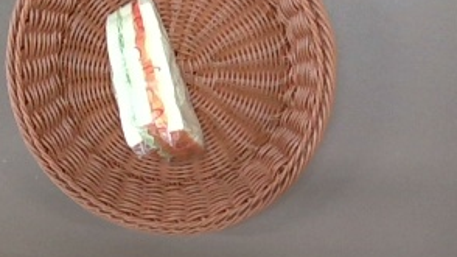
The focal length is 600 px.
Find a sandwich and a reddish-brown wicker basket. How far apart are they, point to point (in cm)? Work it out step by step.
Sandwich: at (151, 80), depth: about 49.6 cm
Reddish-brown wicker basket: at (263, 151), depth: about 59.2 cm
Difference across the image: about 10.9 cm
Depth difference = 59.2 - 49.6 = 9.6 cm
Straight-line distance = sqrt(difference across the image^2 + depth difference^2) = sqrt(10.9^2 + 9.6^2) = 14.5 cm
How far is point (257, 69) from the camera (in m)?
0.58
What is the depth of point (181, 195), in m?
0.60
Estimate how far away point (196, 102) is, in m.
0.59
